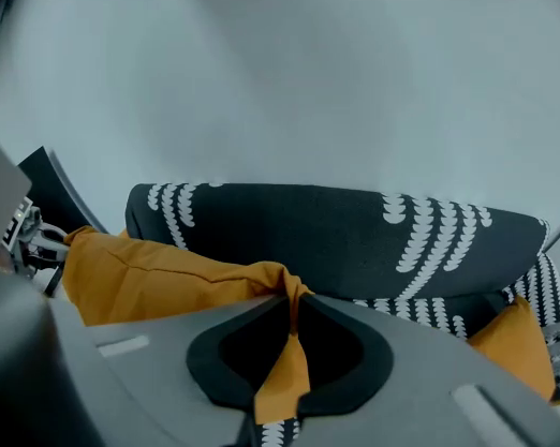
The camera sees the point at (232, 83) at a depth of 22 cm.
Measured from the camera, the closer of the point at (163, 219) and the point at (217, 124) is the point at (217, 124).
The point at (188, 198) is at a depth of 38 cm.
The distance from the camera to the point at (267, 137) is 28 cm.
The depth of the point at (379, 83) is 17 cm.
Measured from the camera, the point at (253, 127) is 27 cm away.
